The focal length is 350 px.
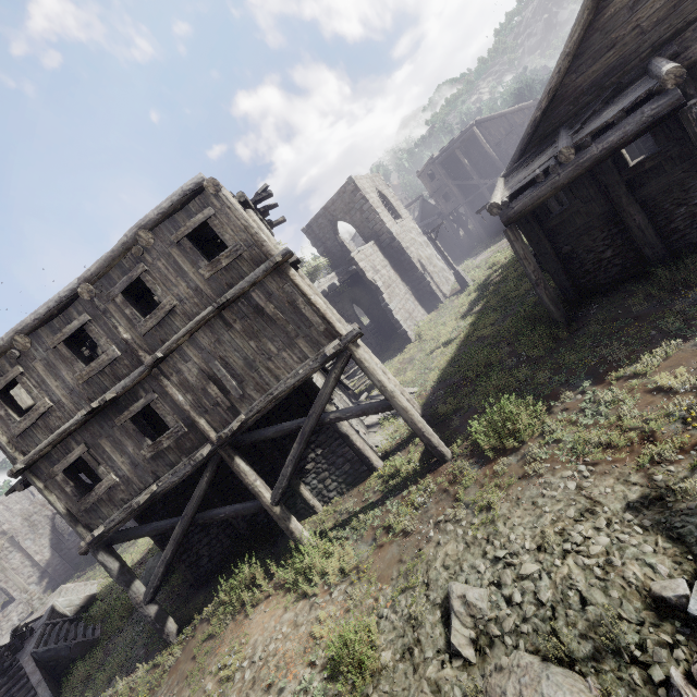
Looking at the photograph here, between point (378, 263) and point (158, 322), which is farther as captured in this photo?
point (378, 263)

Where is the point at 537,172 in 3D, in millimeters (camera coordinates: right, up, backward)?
(5477, 5098, -10102)

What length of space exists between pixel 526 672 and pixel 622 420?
4800 millimetres

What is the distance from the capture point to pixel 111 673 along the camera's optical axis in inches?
426

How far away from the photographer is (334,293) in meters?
24.9

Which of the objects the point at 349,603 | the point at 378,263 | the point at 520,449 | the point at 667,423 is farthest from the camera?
the point at 378,263

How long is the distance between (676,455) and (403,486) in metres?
6.38

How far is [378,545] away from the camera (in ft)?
28.9

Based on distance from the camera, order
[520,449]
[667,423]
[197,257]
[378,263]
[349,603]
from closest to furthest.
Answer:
[667,423]
[349,603]
[520,449]
[197,257]
[378,263]

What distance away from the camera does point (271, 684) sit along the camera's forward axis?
6668mm

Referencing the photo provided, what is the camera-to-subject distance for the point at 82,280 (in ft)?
30.6

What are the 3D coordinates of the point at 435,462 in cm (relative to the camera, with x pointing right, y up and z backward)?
(255, -335, -1027)

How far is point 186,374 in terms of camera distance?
9555mm

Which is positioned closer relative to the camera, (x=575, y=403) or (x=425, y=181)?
(x=575, y=403)

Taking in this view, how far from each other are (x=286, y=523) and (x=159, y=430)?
18.0 ft

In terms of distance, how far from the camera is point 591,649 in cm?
452

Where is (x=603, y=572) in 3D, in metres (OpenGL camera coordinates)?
(3.70, -3.24, -5.05)

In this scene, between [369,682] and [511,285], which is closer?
[369,682]

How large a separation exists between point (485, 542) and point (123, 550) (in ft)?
103

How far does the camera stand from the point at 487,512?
738 cm

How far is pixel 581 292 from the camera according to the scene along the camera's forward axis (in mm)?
12742

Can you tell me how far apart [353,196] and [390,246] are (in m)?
4.51

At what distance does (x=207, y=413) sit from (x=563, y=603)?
8649mm
